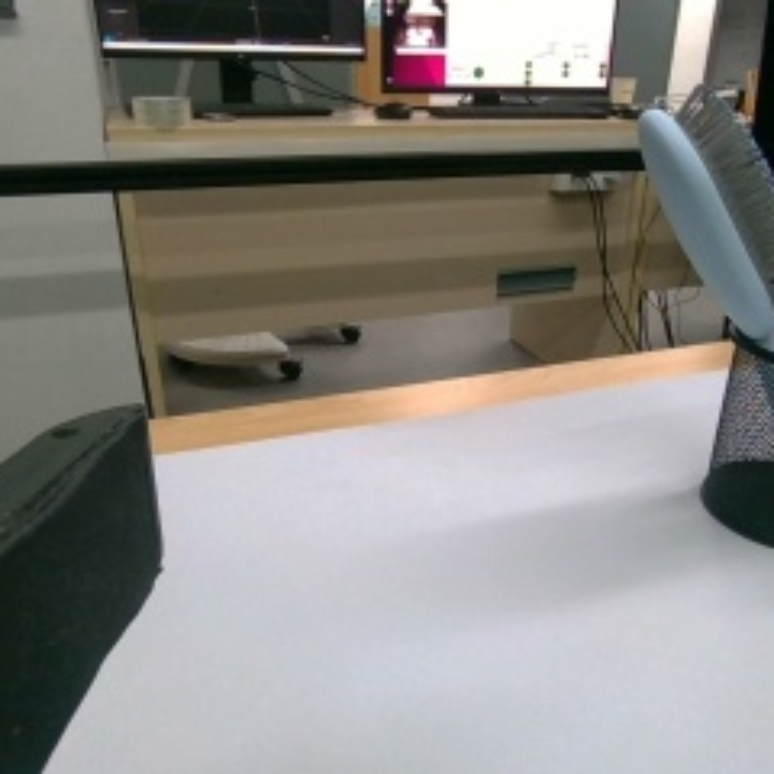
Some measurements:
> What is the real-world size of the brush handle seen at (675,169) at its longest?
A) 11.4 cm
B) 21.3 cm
A)
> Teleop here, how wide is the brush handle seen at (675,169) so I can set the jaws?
2.2 cm
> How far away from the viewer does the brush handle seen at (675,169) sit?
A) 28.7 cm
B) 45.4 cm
A)
